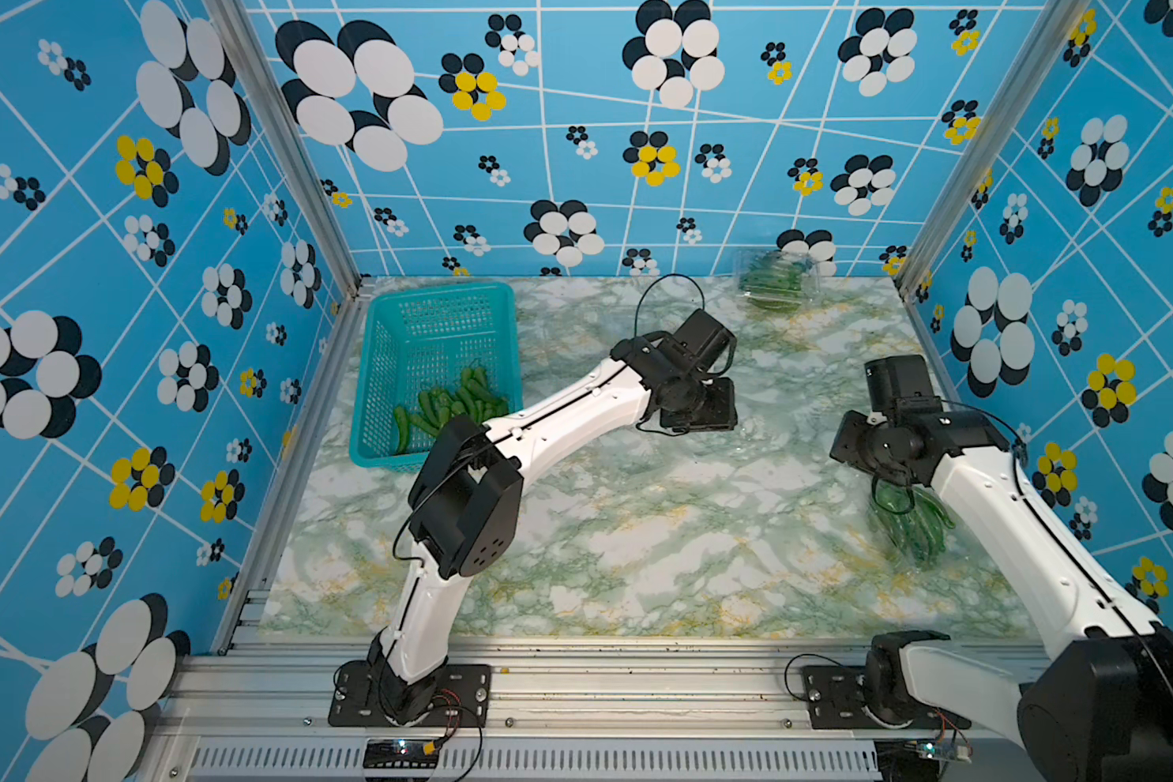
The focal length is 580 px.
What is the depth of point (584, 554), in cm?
87.5
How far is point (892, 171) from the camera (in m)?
1.06
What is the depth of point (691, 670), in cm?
78.7
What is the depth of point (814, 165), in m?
1.06
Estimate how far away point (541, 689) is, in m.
0.76
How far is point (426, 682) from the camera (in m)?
0.65
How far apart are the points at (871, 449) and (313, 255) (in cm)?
102.5
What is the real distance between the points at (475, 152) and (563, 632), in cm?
79.0
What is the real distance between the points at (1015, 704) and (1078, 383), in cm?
56.1
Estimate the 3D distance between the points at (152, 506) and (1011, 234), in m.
1.32
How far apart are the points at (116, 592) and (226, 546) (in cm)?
19.6
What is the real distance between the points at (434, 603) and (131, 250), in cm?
54.7
